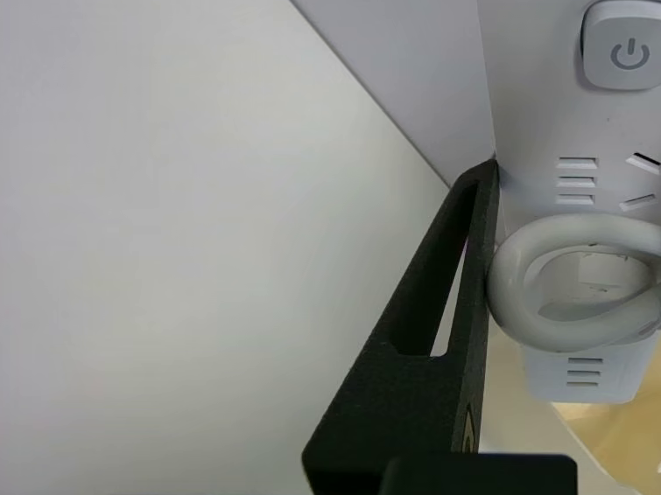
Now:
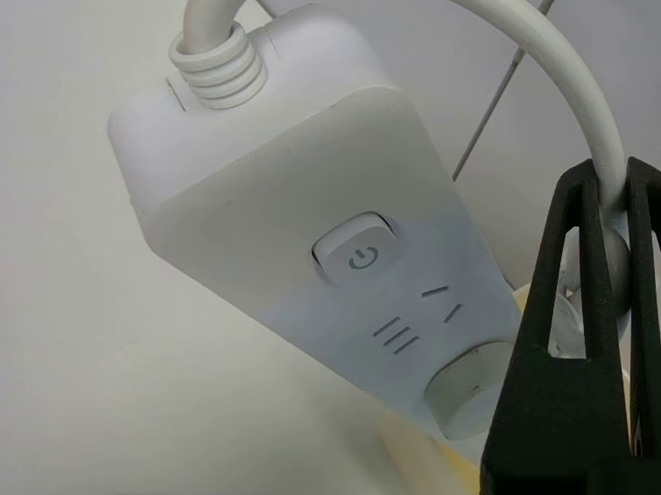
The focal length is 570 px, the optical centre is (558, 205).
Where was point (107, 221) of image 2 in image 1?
[159, 213]
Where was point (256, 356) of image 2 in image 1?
[295, 340]
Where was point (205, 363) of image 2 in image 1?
[249, 345]
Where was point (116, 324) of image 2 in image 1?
[169, 308]
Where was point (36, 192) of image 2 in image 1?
[96, 185]
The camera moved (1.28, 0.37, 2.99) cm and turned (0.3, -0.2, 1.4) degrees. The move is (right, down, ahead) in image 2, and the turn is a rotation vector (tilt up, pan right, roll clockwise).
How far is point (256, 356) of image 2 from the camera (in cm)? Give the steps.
In image 1: (295, 340)
Lens distortion: small
Corrected for the turn = (295, 340) rotated by (-0.3, 0.2, -1.4) degrees = (300, 349)
Disparity in x = 300 - 256 = 44 px
Pixels from centre = 300 - 558 = -258 px
Depth = (focal length * move right - pixels from centre * move ahead) / disparity = (570 * 1.28 - (-258) * 2.99) / 44 = (729.6 - (-771.42)) / 44 = 1501.02 / 44 = 34.1 cm
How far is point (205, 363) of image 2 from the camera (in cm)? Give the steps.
In image 1: (249, 345)
Lens distortion: small
Corrected for the turn = (249, 345) rotated by (-0.3, 0.2, -1.4) degrees = (255, 355)
Disparity in x = 255 - 205 = 50 px
Pixels from centre = 255 - 558 = -303 px
Depth = (focal length * move right - pixels from centre * move ahead) / disparity = (570 * 1.28 - (-303) * 2.99) / 50 = (729.6 - (-905.97)) / 50 = 1635.57 / 50 = 32.7 cm
